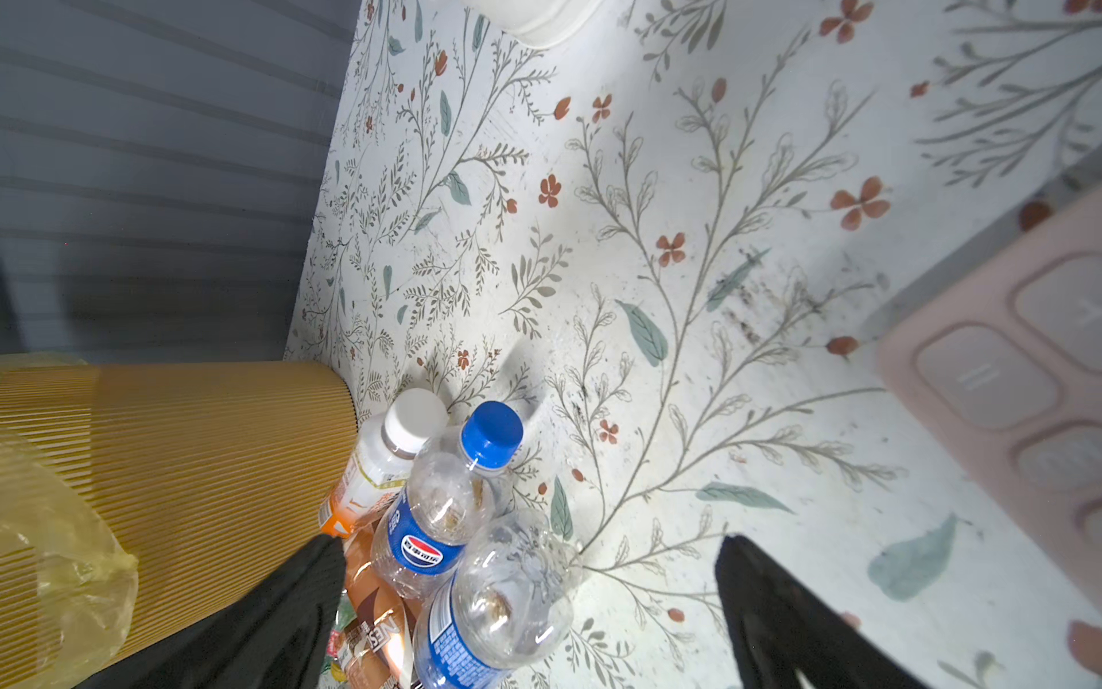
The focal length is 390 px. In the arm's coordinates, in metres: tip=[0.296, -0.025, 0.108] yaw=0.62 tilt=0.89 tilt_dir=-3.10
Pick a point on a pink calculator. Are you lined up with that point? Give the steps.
Pink calculator: pixel (985, 383)
Spot straight below the gripper: (694, 458)
Offset right in the image ≈ 0.078 m
Offset up in the image ≈ 0.040 m
Image right, in the arm's axes = (cos(yaw), sin(yaw)) = (cos(0.62), sin(0.62)) = (0.814, 0.581)
Image up, in the arm's axes = (-sin(yaw), cos(yaw)) = (-0.581, 0.814)
Move = offset right × image right + offset up × image up = 0.078 × (0.814, 0.581) + 0.040 × (-0.581, 0.814) = (0.040, 0.078) m
Goal = tip + move = (0.296, -0.025) + (0.040, 0.078) = (0.336, 0.053) m
Distance to move = √(0.040² + 0.078²) = 0.088 m
Lined up (within 0.02 m)? 0.088 ≥ 0.02, so no
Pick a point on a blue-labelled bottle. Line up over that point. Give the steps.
Blue-labelled bottle: pixel (442, 508)
Spot straight below the gripper: (694, 458)
Offset right in the image ≈ -0.123 m
Offset up in the image ≈ -0.044 m
Image right, in the arm's axes = (cos(yaw), sin(yaw)) = (cos(0.62), sin(0.62)) = (0.814, 0.581)
Image up, in the arm's axes = (-sin(yaw), cos(yaw)) = (-0.581, 0.814)
Move = offset right × image right + offset up × image up = -0.123 × (0.814, 0.581) + (-0.044) × (-0.581, 0.814) = (-0.075, -0.107) m
Goal = tip + move = (0.296, -0.025) + (-0.075, -0.107) = (0.221, -0.132) m
Distance to move = √((-0.075)² + (-0.107)²) = 0.131 m
Lined up already (within 0.02 m)? 0.131 ≥ 0.02, so no
